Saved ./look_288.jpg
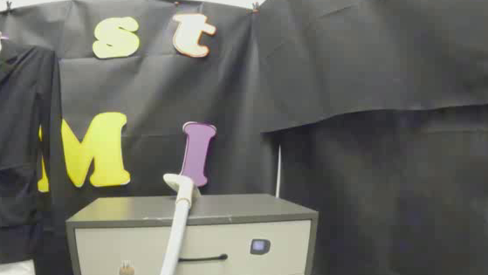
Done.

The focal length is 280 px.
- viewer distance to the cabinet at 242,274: 0.509 meters
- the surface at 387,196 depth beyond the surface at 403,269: 0.108 meters
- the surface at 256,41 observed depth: 1.215 meters
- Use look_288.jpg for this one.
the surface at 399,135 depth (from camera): 0.634 meters
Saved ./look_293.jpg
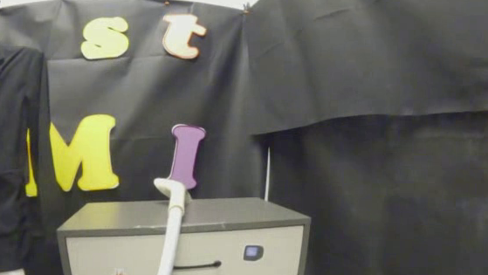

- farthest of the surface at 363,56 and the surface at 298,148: the surface at 298,148
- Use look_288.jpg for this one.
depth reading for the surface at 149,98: 1.055 meters
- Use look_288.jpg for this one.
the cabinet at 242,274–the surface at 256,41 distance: 1.088 meters
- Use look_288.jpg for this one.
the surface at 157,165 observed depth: 1.034 meters
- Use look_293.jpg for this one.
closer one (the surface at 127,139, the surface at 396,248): the surface at 396,248
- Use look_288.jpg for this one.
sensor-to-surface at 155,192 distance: 1.017 meters
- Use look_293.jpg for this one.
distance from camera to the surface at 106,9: 1.043 meters
